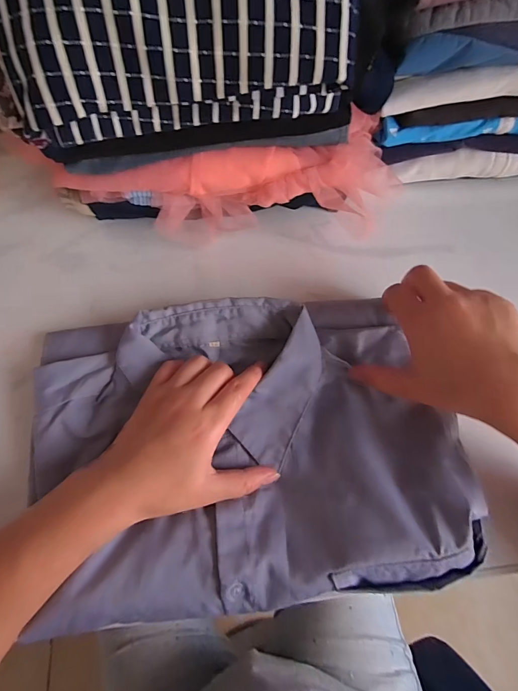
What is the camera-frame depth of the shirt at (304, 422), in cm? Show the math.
Opposite edges: (29, 484), (458, 427)
Actual span parallel to the image plane ≈ 33.8 cm
Span in pixels = √((458 - 29)² + (484 - 427)²) = 433 px
Focal length ≈ 360 px
Distance = focal length · actual span / span in pixels = 360 · 33.8 / 433 = 28.1 cm
